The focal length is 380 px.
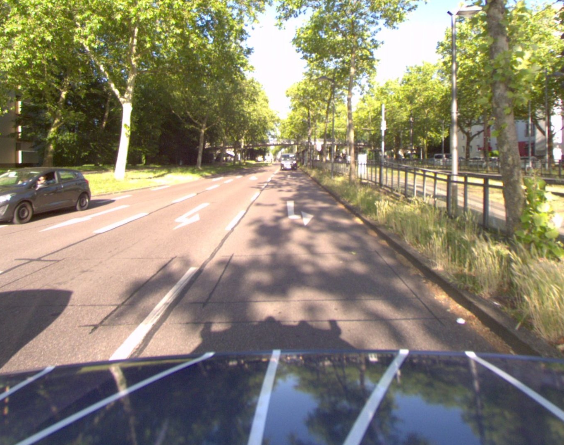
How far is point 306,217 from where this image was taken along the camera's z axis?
35.1 ft

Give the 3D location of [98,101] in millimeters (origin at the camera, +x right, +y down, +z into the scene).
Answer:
(-19147, -12445, 37056)

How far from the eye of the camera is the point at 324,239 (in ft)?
25.3

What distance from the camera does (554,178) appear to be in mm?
19634

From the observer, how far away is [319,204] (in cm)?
1331

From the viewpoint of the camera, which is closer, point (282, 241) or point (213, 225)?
point (282, 241)

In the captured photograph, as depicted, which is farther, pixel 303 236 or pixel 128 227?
pixel 128 227

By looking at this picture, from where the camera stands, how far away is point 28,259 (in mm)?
6966

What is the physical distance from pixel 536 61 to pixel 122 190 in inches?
738

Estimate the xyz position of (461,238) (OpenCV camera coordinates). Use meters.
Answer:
(2.92, 0.23, 6.38)

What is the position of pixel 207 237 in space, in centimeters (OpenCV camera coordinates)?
(-167, 31, 837)

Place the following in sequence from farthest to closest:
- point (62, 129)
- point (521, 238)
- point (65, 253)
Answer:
point (62, 129)
point (65, 253)
point (521, 238)

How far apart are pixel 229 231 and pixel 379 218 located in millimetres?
3460

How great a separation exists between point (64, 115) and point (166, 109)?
42.6 feet

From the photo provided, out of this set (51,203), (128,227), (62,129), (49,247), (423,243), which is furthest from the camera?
(62,129)

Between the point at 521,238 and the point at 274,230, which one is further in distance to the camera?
the point at 274,230

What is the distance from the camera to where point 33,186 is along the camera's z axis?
10.3m

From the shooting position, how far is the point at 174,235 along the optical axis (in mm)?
8673

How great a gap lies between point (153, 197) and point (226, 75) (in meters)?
10.2

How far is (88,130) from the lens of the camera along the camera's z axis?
128ft

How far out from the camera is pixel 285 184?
23.2m

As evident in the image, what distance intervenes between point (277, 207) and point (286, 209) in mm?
593

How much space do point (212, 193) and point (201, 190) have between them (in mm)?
2193
